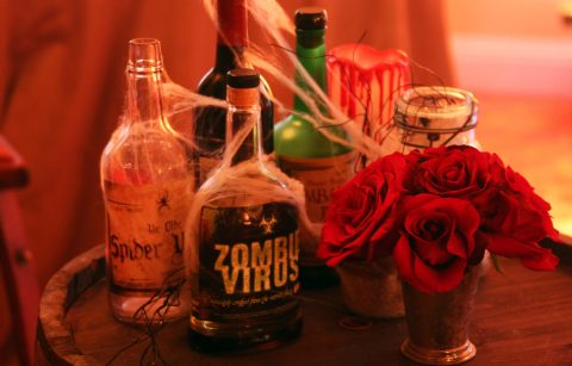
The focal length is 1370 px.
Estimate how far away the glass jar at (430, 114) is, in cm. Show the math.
Opposite edges: (393, 117), (477, 117)
True span ≈ 7.5 cm
Span in the image = 477 - 393 = 84 px
Distance from the camera = focal length * true span / span in the image = 1370 * 7.5 / 84 = 122.3 cm
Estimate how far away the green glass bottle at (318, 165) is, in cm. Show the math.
Opposite edges: (323, 9), (307, 288)
True span ≈ 26.4 cm
Span in the image = sqrt((323 - 307)^2 + (288 - 9)^2) = 279 px
Distance from the camera = focal length * true span / span in the image = 1370 * 26.4 / 279 = 129.6 cm
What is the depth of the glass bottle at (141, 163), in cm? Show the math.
Opposite edges: (137, 37), (159, 322)
True span ≈ 25.4 cm
Span in the image = sqrt((159 - 137)^2 + (322 - 37)^2) = 286 px
Distance from the camera = focal length * true span / span in the image = 1370 * 25.4 / 286 = 121.7 cm
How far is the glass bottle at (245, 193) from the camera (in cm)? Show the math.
Opposite edges: (247, 68), (245, 346)
True span ≈ 23.8 cm
Span in the image = sqrt((247 - 245)^2 + (346 - 68)^2) = 278 px
Distance from the camera = focal length * true span / span in the image = 1370 * 23.8 / 278 = 117.3 cm
